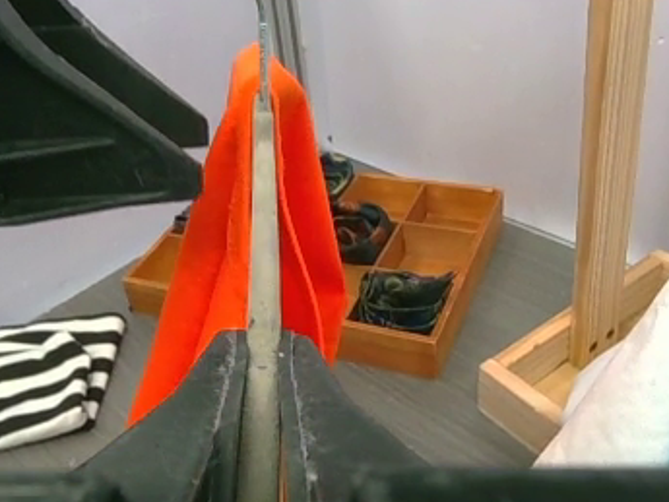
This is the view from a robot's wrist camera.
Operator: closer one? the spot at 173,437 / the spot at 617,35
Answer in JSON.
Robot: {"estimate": "spot at 173,437"}
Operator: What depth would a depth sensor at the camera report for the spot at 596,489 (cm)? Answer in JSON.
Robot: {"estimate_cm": 3}
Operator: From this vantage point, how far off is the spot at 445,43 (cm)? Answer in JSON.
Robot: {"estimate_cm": 87}
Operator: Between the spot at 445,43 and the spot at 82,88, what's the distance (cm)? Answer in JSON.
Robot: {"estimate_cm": 68}
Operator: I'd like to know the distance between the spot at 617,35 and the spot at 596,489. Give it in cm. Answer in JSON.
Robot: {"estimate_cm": 52}
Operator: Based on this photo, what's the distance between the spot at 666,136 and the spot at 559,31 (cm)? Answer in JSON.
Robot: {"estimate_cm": 14}
